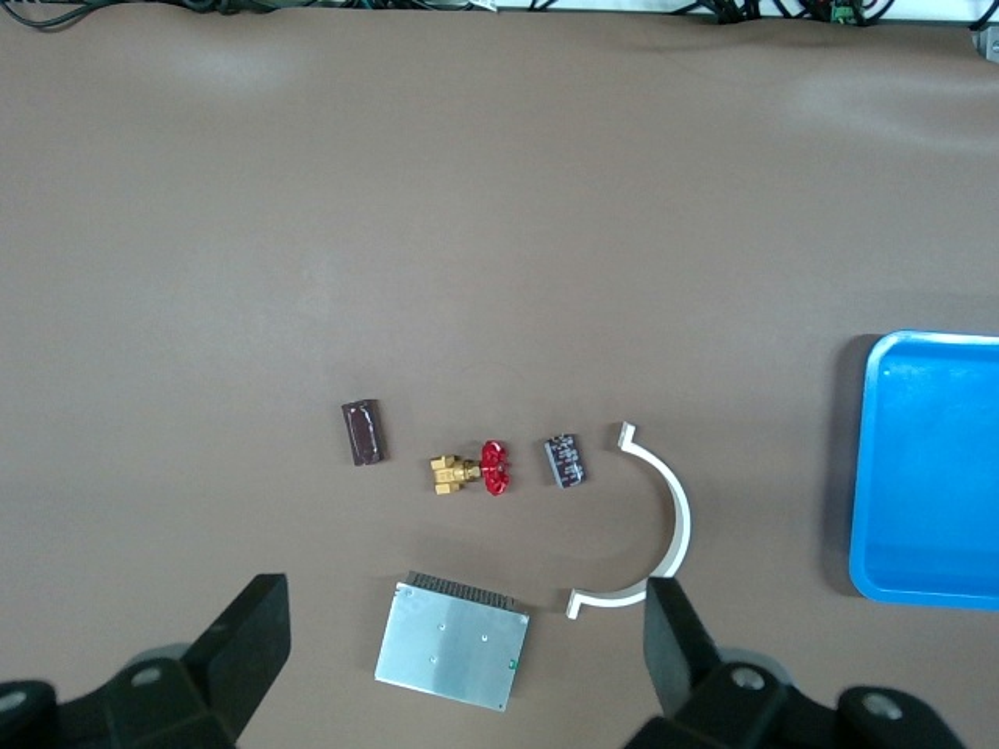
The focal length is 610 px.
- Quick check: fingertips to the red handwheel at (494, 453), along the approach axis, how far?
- 40.4cm.
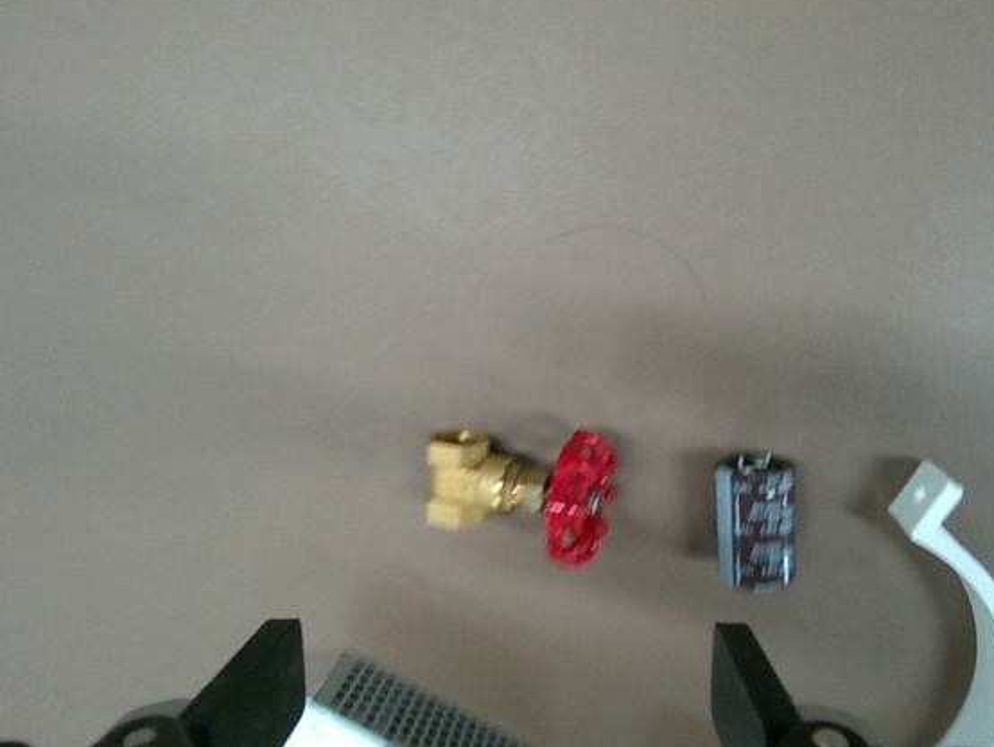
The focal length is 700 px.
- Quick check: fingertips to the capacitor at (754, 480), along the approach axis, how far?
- 9.3cm.
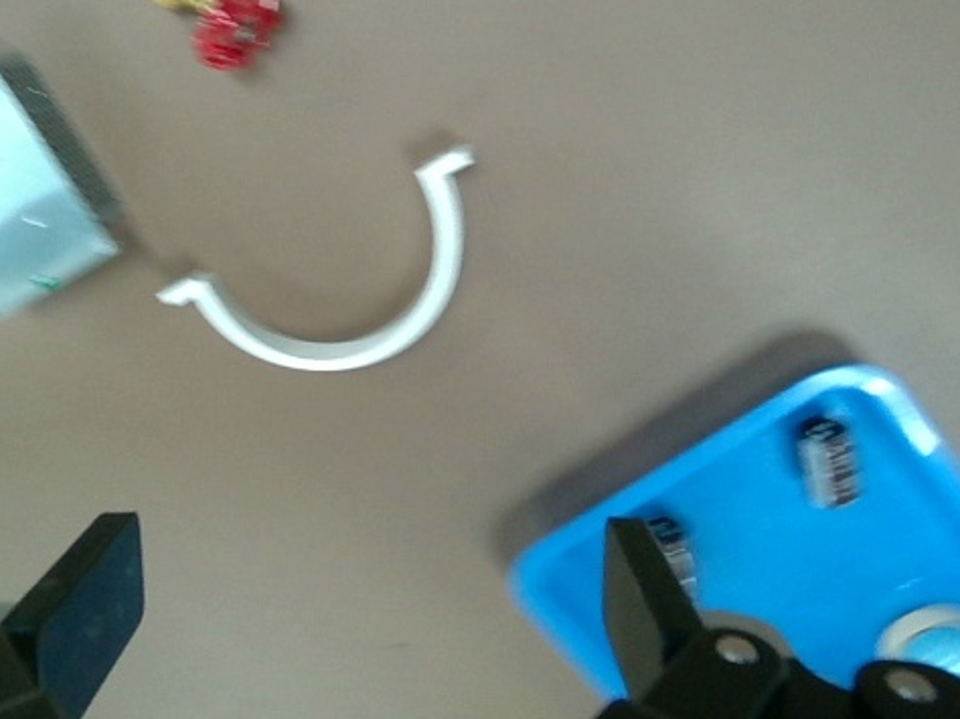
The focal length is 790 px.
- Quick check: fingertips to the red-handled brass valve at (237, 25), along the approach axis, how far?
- 24.5cm.
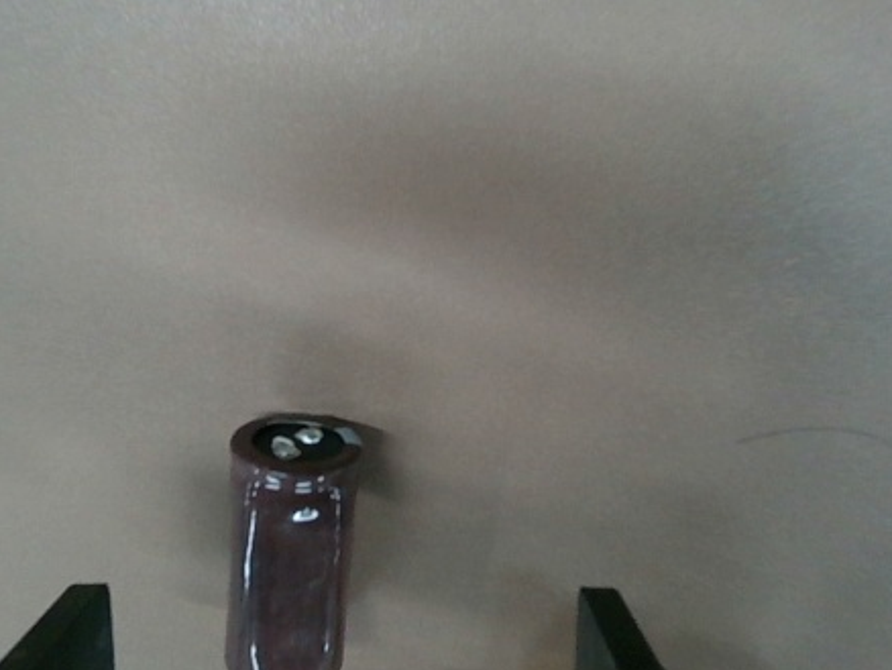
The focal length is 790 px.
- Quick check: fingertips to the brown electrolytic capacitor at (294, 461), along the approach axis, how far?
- 1.2cm.
